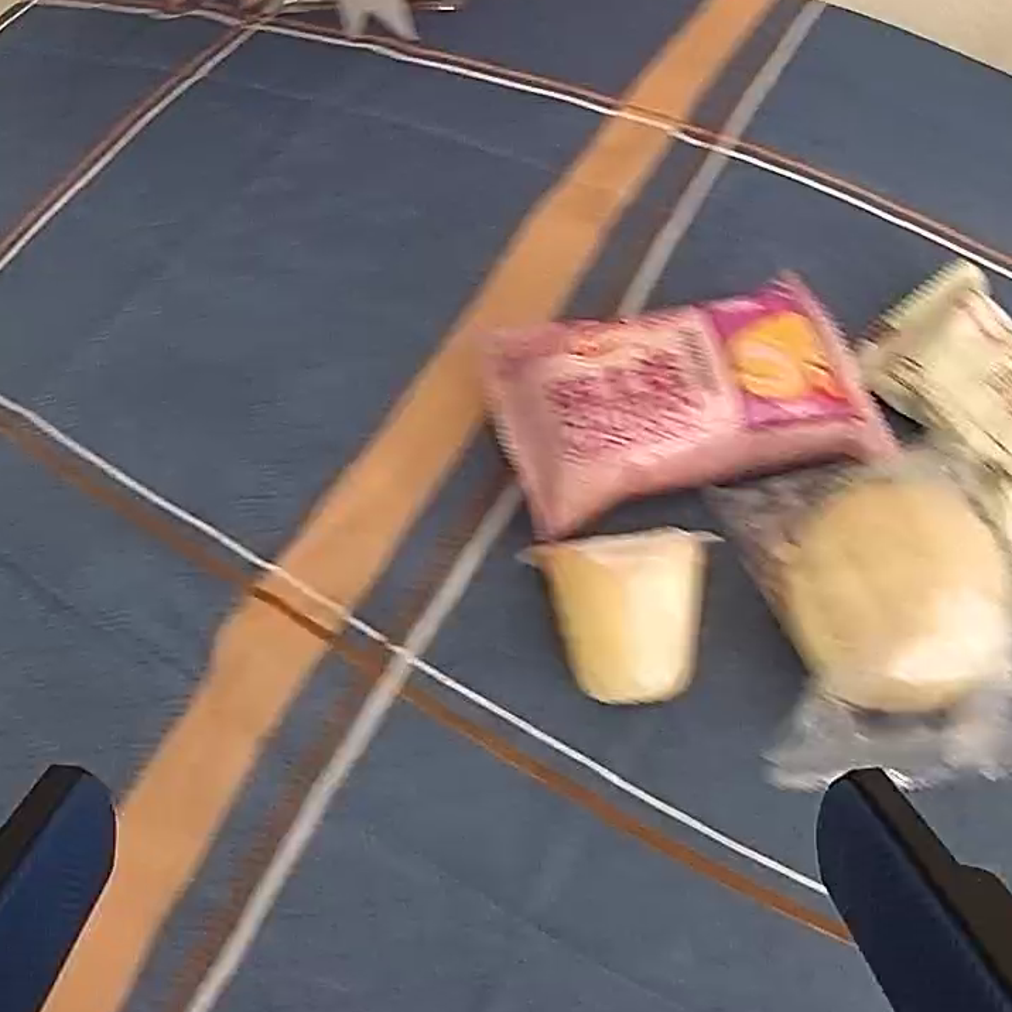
Between the pink packet and the cream jelly cup, which one is actually bigger?
pink packet
As seen in the frame, should the white sachet be carried up or down to reach the cream jelly cup?
down
Where the white sachet is the reference, is the pink packet right or left of it in the photo?
left
In the picture, would the cream jelly cup be moved right or left to get to the white sachet?
right
Does the cream jelly cup need to move down or up in the image so that it reaches the pink packet?
up
